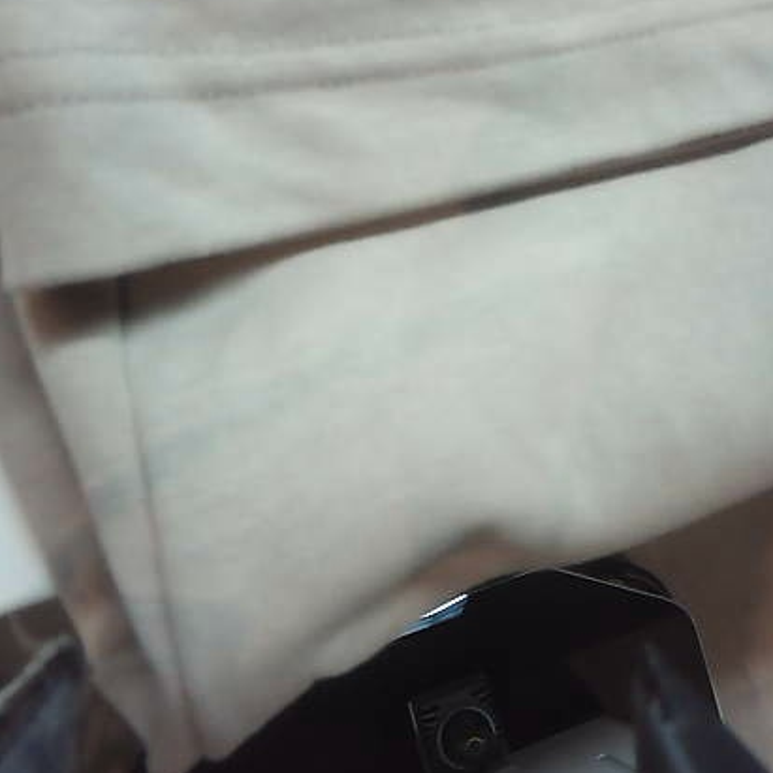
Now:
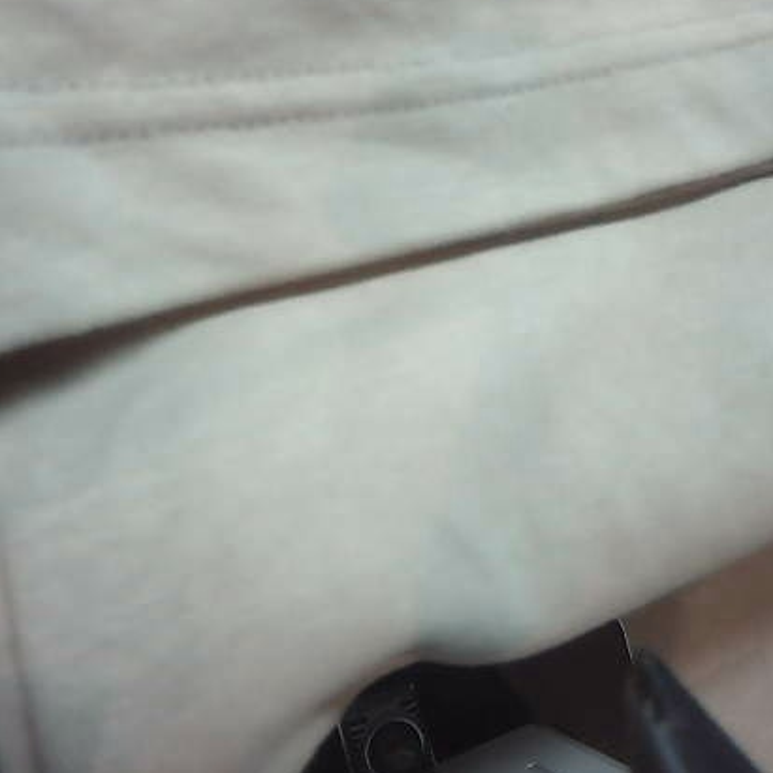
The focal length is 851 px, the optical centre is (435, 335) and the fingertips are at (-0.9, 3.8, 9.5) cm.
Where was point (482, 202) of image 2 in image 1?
[538, 150]
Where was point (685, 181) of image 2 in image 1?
[728, 130]
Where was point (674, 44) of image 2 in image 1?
[715, 4]
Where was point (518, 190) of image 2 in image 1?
[570, 140]
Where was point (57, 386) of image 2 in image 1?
[180, 305]
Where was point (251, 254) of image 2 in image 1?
[338, 195]
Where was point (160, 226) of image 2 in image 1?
[264, 170]
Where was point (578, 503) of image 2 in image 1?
[634, 418]
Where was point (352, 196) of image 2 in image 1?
[423, 145]
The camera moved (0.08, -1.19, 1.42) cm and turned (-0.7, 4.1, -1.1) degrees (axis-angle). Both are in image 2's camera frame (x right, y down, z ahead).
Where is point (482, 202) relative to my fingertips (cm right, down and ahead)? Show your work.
In image 1: (538, 150)
Lens distortion: small
Without the rotation = (538, 150) rotated by (0.7, -4.1, 1.1) degrees = (480, 142)
Disparity in y = 142 - 202 = -60 px
Pixels from centre = 142 - 335 = -193 px
Depth = (focal length · move down - pixels from centre · move ahead) / disparity = (851 · (-1.19) - (-193) · 1.42) / (-60) = (-1012.69 - (-274.06)) / (-60) = -738.63 / (-60) = 12.3 cm
Right of the camera = (x - centre x) · depth / focal length = (482 - 435) · 12.3 / 851 = 0.7 cm
Down from the camera = (y - centre y) · depth / focal length = (202 - 335) · 12.3 / 851 = -1.9 cm
From the fingertips = (right, down, depth) - fingertips = (0.7, -1.9, 12.3) - (-0.9, 3.8, 9.5) = (1.6, -5.7, 2.8) cm
Is that point where the fingertips would close? no
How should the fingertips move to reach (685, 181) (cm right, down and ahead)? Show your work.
In image 1: (728, 130)
Lens distortion: small
Without the rotation = (728, 130) rotated by (0.7, -4.1, 1.1) degrees = (666, 129)
Disparity in y = 129 - 181 = -52 px
Pixels from centre = 129 - 335 = -206 px
Depth = (focal length · move down - pixels from centre · move ahead) / disparity = (851 · (-1.19) - (-206) · 1.42) / (-52) = (-1012.69 - (-292.52)) / (-52) = -720.17 / (-52) = 13.8 cm
Right of the camera = (x - centre x) · depth / focal length = (685 - 435) · 13.8 / 851 = 4.1 cm
Down from the camera = (y - centre y) · depth / focal length = (181 - 335) · 13.8 / 851 = -2.5 cm
From the fingertips = (right, down, depth) - fingertips = (4.1, -2.5, 13.8) - (-0.9, 3.8, 9.5) = (5.0, -6.3, 4.3) cm
Is that point where the fingertips would close? no
